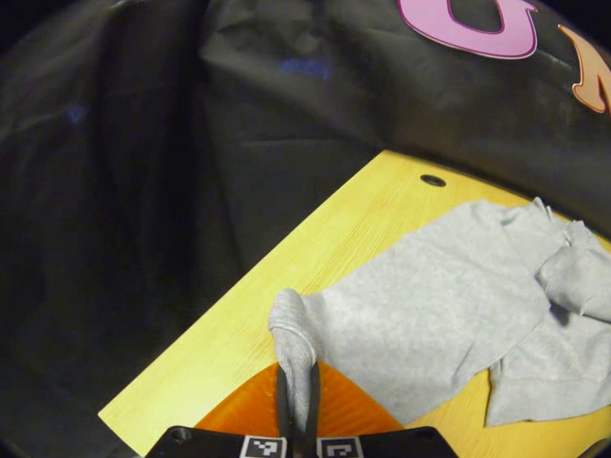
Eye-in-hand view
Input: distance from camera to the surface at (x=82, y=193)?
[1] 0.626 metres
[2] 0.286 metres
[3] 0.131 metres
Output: [2]
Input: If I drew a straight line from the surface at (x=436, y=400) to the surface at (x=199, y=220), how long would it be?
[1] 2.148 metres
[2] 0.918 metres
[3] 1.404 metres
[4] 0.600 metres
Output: [4]
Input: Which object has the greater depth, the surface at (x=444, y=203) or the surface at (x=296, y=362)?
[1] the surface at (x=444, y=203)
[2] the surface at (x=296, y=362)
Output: [1]
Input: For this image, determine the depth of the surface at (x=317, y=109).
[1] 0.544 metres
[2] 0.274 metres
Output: [1]
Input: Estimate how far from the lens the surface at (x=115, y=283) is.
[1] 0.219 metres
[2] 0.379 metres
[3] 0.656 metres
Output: [2]
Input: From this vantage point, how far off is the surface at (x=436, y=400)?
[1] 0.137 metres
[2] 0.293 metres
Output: [1]
